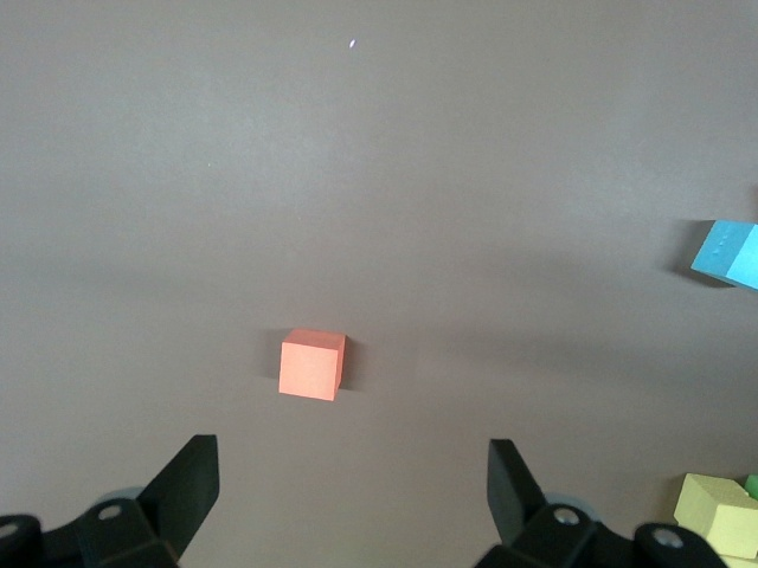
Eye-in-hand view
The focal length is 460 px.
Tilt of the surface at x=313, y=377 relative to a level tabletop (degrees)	1
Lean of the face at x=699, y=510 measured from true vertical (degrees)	1
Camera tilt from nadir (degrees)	11
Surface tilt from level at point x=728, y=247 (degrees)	90
